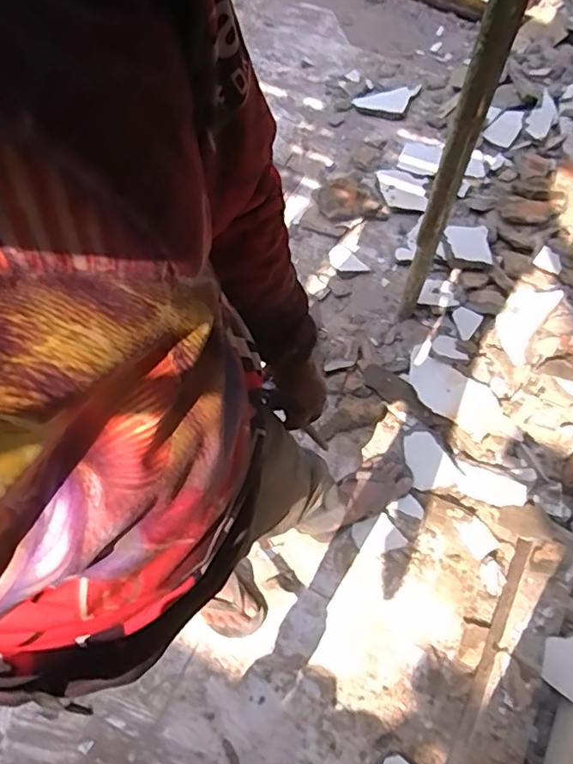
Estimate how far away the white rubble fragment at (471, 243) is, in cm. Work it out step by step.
Opposite edges: (443, 245), (489, 245)
True span ≈ 11.6 cm
Span in pixels = 489 - 443 = 46 px
Focal length ≈ 570 px
Distance = focal length × true span / span in pixels = 570 × 11.6 / 46 = 143.7 cm
